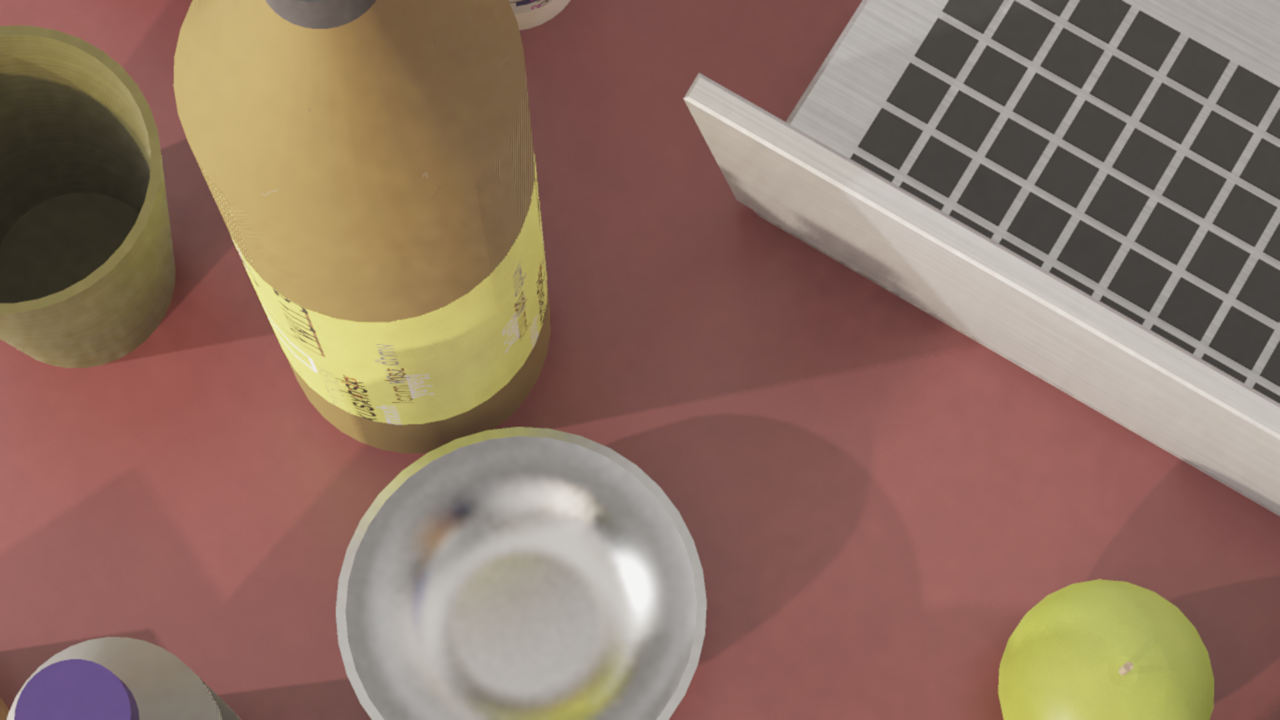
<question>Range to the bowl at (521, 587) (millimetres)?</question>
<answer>Around 882 millimetres</answer>
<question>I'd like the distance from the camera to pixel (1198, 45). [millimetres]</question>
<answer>Around 923 millimetres</answer>
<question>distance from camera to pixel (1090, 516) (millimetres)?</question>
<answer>Around 893 millimetres</answer>
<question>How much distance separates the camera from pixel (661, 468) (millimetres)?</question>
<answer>Around 897 millimetres</answer>
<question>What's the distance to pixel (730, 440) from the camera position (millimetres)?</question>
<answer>Around 900 millimetres</answer>
